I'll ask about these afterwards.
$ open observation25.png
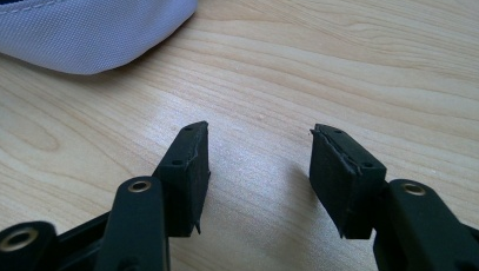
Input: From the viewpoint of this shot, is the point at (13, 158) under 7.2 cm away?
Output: nope
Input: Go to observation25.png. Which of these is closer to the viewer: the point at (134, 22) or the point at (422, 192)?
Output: point at (422, 192)
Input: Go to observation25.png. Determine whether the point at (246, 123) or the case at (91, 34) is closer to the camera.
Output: case at (91, 34)
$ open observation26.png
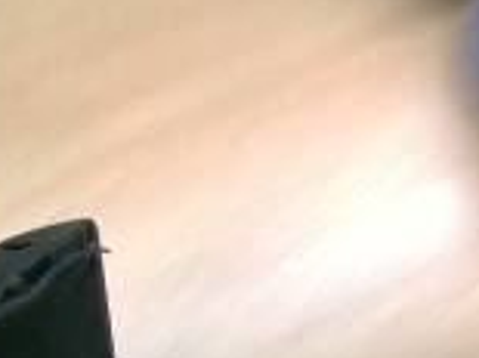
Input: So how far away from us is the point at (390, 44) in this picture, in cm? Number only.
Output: 18.4
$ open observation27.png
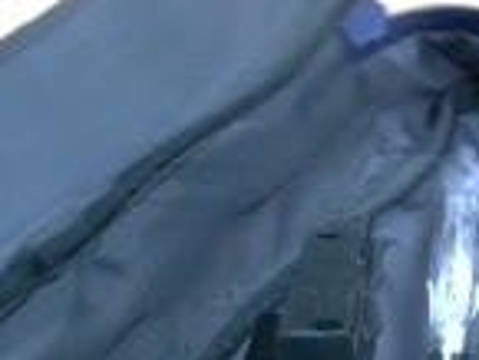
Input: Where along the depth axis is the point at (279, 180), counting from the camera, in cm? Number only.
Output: 17.6
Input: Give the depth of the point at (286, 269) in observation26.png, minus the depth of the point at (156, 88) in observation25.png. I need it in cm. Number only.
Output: 2.0
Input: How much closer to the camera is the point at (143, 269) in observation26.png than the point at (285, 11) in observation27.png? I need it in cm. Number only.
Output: 2.8
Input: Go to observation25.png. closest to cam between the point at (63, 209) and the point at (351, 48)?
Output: point at (63, 209)
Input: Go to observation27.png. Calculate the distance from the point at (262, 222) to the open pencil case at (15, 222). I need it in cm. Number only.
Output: 5.4
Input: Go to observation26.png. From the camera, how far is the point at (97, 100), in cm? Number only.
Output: 18.1
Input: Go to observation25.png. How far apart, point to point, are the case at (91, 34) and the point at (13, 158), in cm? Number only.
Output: 6.1
